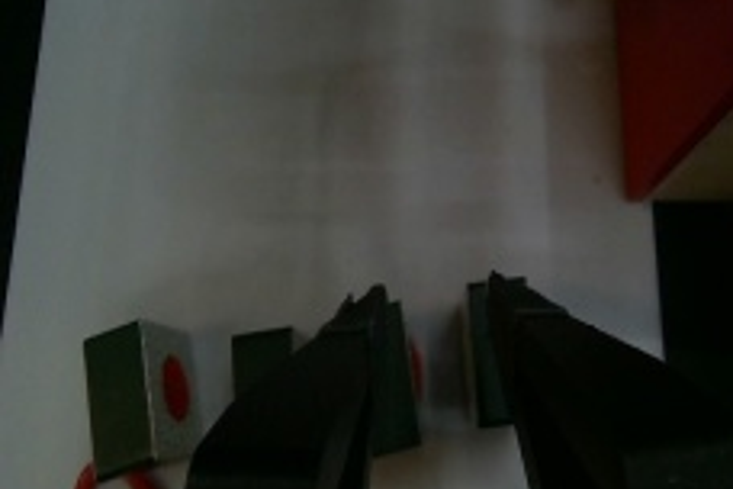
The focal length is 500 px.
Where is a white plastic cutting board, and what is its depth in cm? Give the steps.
Location: (290, 159)
Edges: (14, 263), (654, 263)
Apparent size = 654 - 14 = 640 px
Actual size ≈ 27.4 cm
Depth = focal length · actual size / apparent size = 500 · 27.4 / 640 = 21.4 cm
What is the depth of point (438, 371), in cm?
20.6
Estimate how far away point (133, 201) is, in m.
0.219
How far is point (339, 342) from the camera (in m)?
0.107
